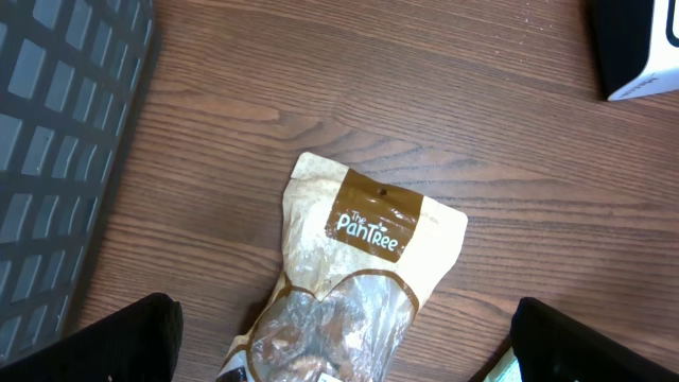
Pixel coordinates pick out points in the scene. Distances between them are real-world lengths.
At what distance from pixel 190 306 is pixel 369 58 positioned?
27.2 centimetres

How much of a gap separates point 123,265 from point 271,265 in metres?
0.125

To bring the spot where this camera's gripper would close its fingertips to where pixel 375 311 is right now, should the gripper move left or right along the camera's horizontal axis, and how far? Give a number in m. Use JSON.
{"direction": "right", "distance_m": 0.028}

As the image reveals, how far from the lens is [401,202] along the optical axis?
0.286 meters

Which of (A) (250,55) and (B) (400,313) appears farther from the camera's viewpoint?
(A) (250,55)

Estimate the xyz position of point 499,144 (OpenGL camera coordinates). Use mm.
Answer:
(149, 44, -322)

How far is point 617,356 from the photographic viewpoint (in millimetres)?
63

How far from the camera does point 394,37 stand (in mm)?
322

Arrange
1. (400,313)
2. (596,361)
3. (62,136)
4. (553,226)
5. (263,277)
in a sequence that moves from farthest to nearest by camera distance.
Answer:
(553,226) → (263,277) → (400,313) → (62,136) → (596,361)

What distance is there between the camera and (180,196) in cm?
29.9

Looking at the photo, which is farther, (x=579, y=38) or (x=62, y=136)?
(x=579, y=38)

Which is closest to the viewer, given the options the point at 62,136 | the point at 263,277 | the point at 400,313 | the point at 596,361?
the point at 596,361

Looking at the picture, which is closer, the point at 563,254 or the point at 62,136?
the point at 62,136

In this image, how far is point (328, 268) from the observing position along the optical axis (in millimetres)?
273

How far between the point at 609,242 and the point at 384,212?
0.226 metres

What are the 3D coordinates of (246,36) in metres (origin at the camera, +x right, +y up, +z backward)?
(-0.086, 0.142, -0.313)

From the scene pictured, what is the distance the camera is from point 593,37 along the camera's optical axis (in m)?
0.335

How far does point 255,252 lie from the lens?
300mm

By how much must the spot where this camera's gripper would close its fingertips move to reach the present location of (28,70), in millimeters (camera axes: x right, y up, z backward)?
(-145, 90, -64)

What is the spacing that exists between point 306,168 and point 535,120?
0.729 ft

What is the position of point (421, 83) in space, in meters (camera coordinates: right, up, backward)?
(0.076, 0.101, -0.321)

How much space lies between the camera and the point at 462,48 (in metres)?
0.326

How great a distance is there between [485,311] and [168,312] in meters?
0.292

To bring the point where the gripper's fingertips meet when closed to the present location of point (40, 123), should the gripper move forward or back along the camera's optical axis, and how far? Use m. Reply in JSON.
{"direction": "forward", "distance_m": 0.079}

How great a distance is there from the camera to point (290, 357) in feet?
0.893

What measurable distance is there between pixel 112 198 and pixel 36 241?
0.342 feet

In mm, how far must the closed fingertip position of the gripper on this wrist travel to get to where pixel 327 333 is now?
192
